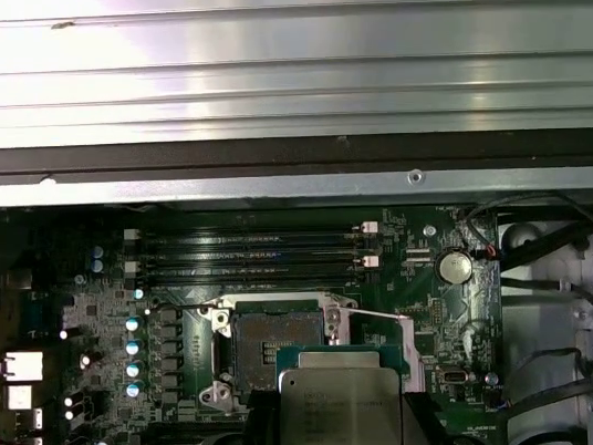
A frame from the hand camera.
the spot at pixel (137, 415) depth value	283 millimeters
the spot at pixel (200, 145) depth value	136 millimeters
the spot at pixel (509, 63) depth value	303 millimeters
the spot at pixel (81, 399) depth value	281 millimeters
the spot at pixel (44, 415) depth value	273 millimeters
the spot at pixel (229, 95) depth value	315 millimeters
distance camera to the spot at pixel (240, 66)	315 millimeters
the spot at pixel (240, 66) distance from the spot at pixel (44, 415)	263 millimeters
